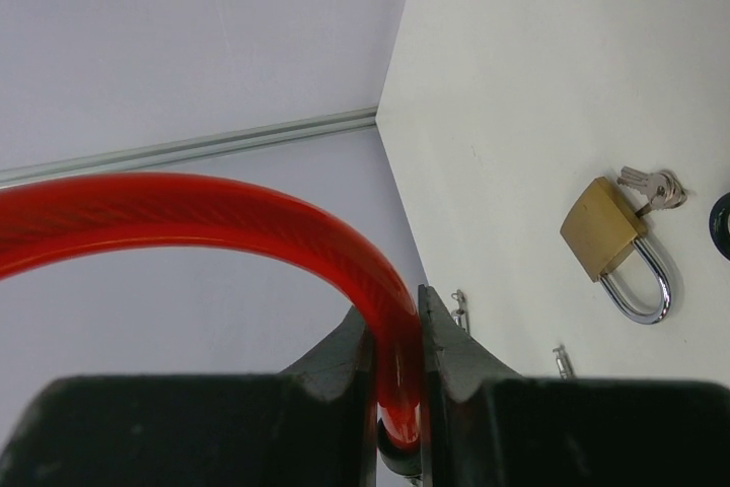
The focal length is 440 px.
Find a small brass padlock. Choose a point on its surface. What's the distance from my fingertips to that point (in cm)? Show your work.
Where the fingertips would meet: at (399, 294), depth ≈ 15.0 cm
Small brass padlock: at (604, 230), depth ≈ 30.7 cm
Forward = object depth − fingertip depth = 30.7 − 15.0 = 15.7 cm
Right of the fingertips ≈ 14.2 cm
Down from the fingertips ≈ -2.7 cm
Straight-line distance = √(forward² + right² + down²) = √(15.7² + 14.2² + (-2.7)²) = 21.3 cm
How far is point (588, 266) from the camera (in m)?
0.334
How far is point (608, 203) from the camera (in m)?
0.299
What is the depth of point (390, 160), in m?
0.819
